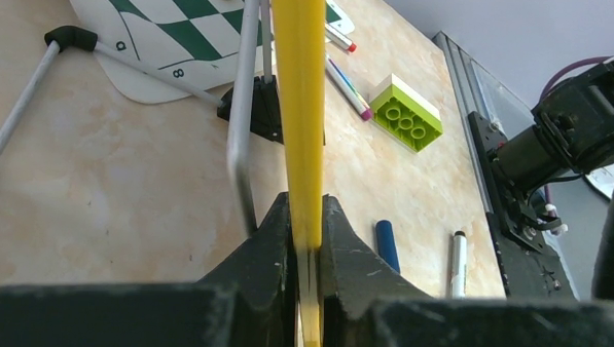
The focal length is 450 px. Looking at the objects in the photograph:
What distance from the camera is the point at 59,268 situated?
0.17 meters

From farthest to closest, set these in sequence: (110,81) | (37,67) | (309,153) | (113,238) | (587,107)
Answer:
(587,107) > (110,81) > (37,67) > (113,238) > (309,153)

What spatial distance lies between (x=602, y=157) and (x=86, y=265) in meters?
0.45

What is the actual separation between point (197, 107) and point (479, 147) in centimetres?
37.0

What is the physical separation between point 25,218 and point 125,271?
0.144 ft

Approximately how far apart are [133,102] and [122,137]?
2.6 cm

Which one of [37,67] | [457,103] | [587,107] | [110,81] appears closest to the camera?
[37,67]

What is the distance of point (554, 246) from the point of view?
503 millimetres

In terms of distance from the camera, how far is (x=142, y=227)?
20.3cm

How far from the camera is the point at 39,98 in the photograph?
0.670 ft

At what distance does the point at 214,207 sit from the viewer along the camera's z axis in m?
0.23

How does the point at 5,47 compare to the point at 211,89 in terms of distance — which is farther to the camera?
the point at 211,89

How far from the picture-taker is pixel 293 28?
0.194ft

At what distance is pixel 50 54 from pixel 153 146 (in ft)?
0.22

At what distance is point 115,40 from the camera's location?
25.1 centimetres

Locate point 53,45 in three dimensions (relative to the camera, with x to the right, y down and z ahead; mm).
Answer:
(-129, -65, 222)

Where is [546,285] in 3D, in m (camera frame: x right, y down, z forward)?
(0.228, 0.107, 0.426)

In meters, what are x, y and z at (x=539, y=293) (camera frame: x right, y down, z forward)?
(0.213, 0.110, 0.411)

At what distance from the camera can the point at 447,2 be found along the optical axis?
2.255 feet

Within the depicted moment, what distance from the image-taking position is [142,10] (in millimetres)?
279

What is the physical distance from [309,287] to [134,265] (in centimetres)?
10.8

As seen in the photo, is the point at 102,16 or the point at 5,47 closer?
the point at 5,47

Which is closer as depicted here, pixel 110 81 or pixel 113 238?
pixel 113 238
